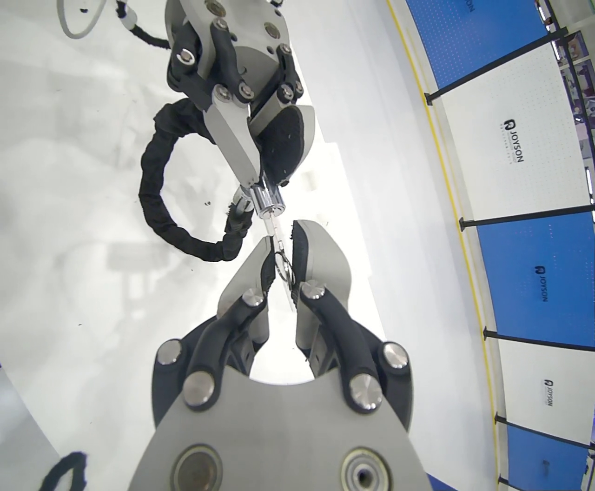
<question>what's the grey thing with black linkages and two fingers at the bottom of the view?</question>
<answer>it's a robot gripper.</answer>
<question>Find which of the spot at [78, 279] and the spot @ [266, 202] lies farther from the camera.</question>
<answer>The spot at [78, 279].</answer>
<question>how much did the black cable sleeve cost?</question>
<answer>can't tell from the photo</answer>
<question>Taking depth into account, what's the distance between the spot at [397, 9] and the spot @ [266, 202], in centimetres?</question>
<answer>About 363.2 cm.</answer>
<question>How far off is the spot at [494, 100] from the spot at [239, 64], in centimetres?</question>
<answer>About 320.4 cm.</answer>
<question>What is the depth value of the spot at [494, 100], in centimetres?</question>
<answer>About 208.7 cm.</answer>
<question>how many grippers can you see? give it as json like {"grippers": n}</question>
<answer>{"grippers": 2}</answer>
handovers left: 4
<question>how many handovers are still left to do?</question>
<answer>4 handovers</answer>
